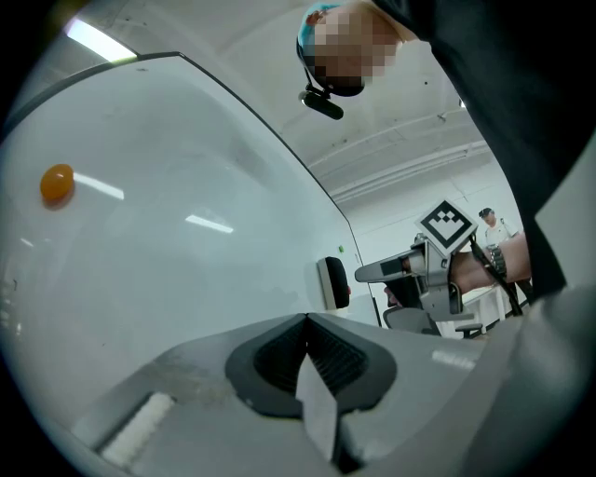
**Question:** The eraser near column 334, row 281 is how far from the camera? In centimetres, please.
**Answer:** 29.5

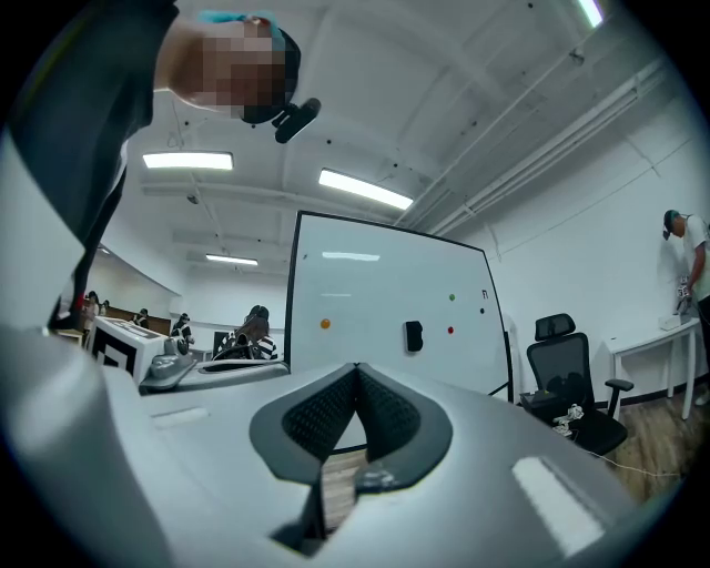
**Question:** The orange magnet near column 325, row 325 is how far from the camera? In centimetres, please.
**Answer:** 55.9

